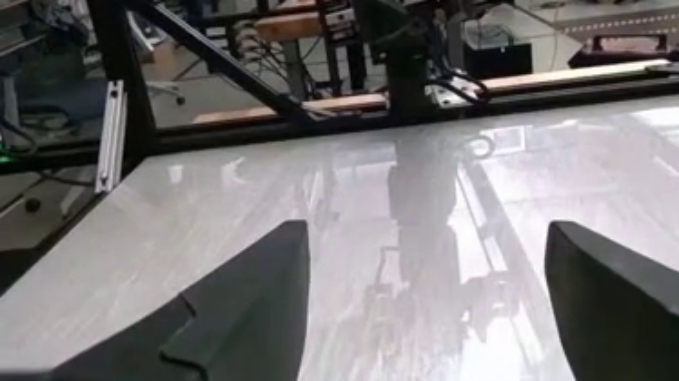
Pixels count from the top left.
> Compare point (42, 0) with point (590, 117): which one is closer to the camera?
point (590, 117)
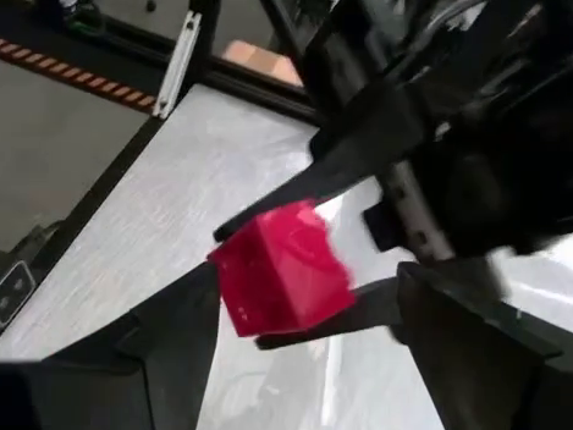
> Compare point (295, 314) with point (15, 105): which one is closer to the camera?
point (295, 314)
